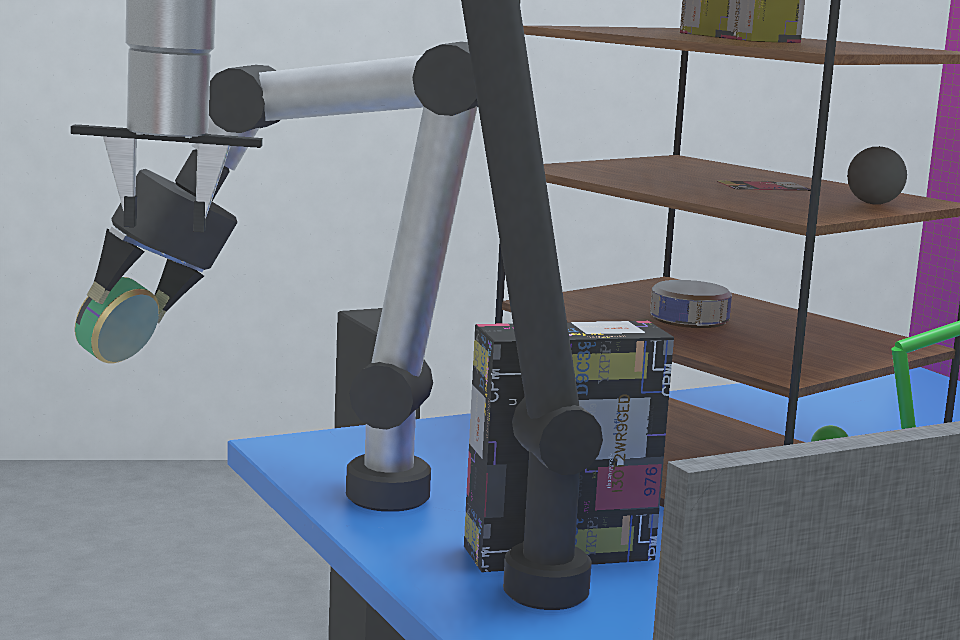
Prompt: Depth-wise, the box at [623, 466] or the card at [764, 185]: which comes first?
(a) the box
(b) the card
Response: (a)

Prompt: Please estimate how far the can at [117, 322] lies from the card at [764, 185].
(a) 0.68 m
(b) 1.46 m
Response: (a)

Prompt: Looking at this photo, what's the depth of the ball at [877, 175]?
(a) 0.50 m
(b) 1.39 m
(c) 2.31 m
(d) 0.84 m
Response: (b)

